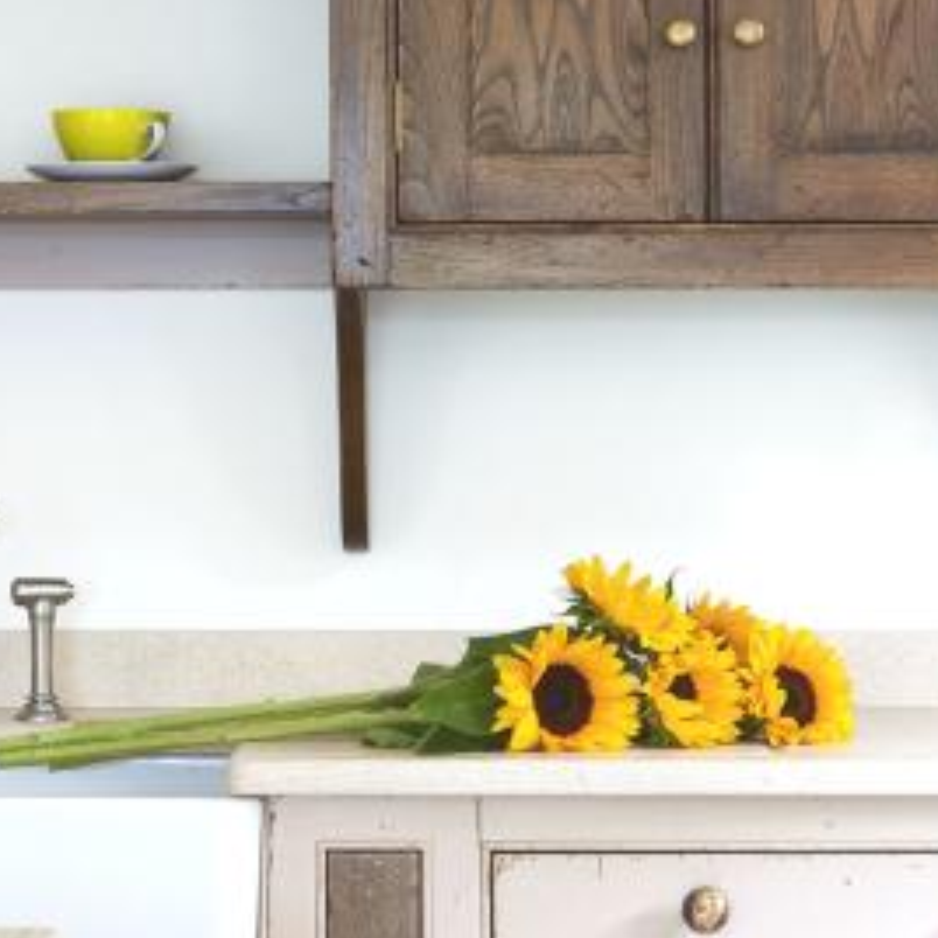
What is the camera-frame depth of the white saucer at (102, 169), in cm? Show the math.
Opposite edges: (31, 173), (195, 169)
Physical size across the line of sight ≈ 14.8 cm
Size in the image = sqrt((195 - 31)^2 + (173 - 169)^2) = 164 px
Focal length ≈ 2690 px
Distance from the camera = focal length * physical size / size in the image = 2690 * 14.8 / 164 = 242.8 cm
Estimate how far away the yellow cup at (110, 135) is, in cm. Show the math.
Opposite edges: (53, 135), (169, 135)
Physical size across the line of sight ≈ 10.5 cm
Size in the image = 169 - 53 = 116 px
Distance from the camera = focal length * physical size / size in the image = 2690 * 10.5 / 116 = 243.5 cm
